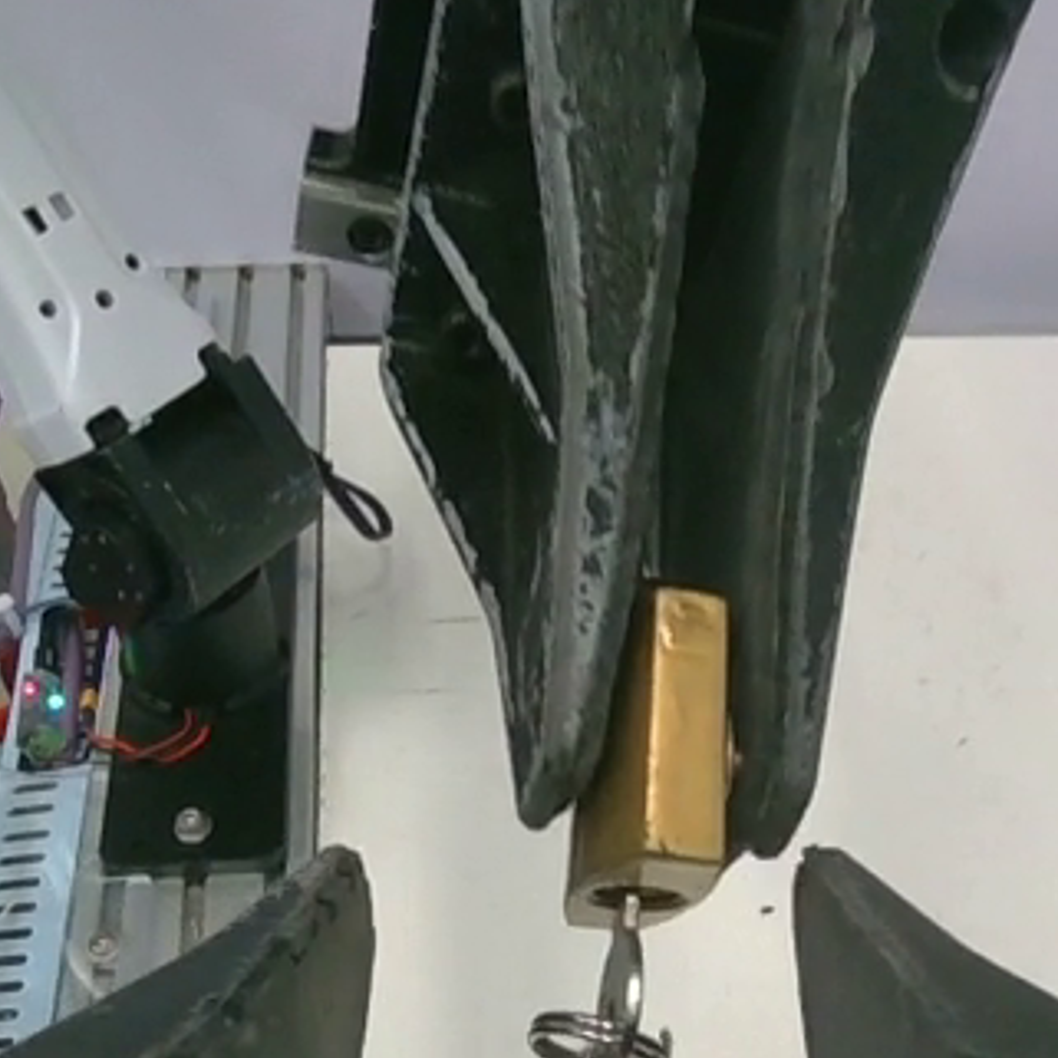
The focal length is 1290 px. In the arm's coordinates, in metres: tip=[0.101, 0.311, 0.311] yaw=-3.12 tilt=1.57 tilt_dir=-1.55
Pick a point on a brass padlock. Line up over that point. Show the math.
Brass padlock: pixel (647, 828)
Where the gripper would land: (585, 876)
Offset right in the image ≈ 0.004 m
Offset up in the image ≈ -0.018 m, ignoring height (the point only appears above the landing spot because of the viewpoint)
Image right, in the arm's axes = (cos(yaw), sin(yaw)) = (cos(-3.12), sin(-3.12)) = (-1.000, -0.022)
Image up, in the arm's axes = (-sin(yaw), cos(yaw)) = (0.022, -1.000)
Move = offset right × image right + offset up × image up = 0.004 × (-1.000, -0.022) + (-0.018) × (0.022, -1.000) = (-0.004, 0.018) m
Target = tip + move = (0.101, 0.311) + (-0.004, 0.018) = (0.097, 0.329) m
Distance to move = √((-0.004)² + 0.018²) = 0.018 m
Already lined up (within 0.02 m)? 0.018 < 0.02, so yes
